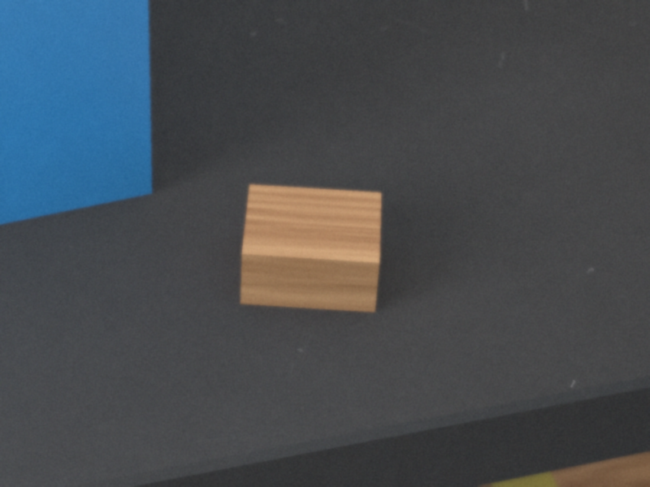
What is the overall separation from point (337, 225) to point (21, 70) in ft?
0.296

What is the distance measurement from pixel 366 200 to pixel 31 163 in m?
0.090

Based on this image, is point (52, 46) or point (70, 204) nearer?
point (52, 46)

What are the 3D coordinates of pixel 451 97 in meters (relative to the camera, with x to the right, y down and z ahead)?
(0.038, -0.044, 0.545)

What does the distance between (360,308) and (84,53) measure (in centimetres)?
9.7

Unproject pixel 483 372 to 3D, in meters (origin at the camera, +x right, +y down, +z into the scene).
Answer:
(0.040, 0.033, 0.458)

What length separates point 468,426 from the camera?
44.8 cm

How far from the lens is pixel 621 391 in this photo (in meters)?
0.457

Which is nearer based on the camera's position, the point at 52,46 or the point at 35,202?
the point at 52,46

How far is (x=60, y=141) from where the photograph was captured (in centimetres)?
48.0

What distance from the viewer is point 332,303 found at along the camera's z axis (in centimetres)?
47.1

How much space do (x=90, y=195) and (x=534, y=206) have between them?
0.124m

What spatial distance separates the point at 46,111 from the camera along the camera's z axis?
472mm

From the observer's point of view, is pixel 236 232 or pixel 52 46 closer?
pixel 52 46

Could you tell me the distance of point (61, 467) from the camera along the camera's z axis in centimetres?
42.7

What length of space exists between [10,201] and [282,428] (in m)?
0.104

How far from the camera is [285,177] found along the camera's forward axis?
0.513 metres

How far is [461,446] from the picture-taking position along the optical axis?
1.484 ft

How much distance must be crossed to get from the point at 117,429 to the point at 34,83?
94 mm

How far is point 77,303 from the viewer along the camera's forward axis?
1.541 ft

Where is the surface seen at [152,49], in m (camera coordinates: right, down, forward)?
(-0.053, -0.060, 0.557)
